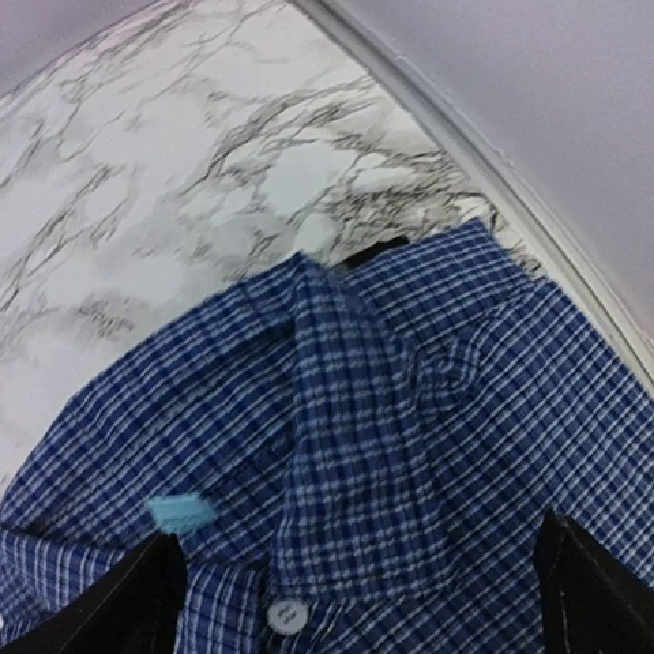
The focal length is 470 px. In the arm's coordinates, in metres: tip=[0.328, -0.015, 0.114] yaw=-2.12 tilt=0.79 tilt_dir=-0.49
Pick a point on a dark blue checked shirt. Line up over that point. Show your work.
Dark blue checked shirt: pixel (379, 425)
Spot straight below the gripper: (357, 541)
Error right in the picture ~ 0.007 m
Error up in the picture ~ 0.035 m
Picture right, in the arm's axes = (cos(yaw), sin(yaw)) = (cos(-2.12), sin(-2.12)) = (-0.522, -0.853)
Picture up, in the arm's axes = (-sin(yaw), cos(yaw)) = (0.853, -0.522)
Move = error right * picture right + error up * picture up = 0.007 * (-0.522, -0.853) + 0.035 * (0.853, -0.522) = (0.026, -0.024) m
Target = tip + move = (0.328, -0.015) + (0.026, -0.024) = (0.354, -0.039) m
Length of the move = sqrt(0.026**2 + (-0.024)**2) = 0.035 m
Lined up to begin with (within 0.02 m)? 0.035 >= 0.02, so no
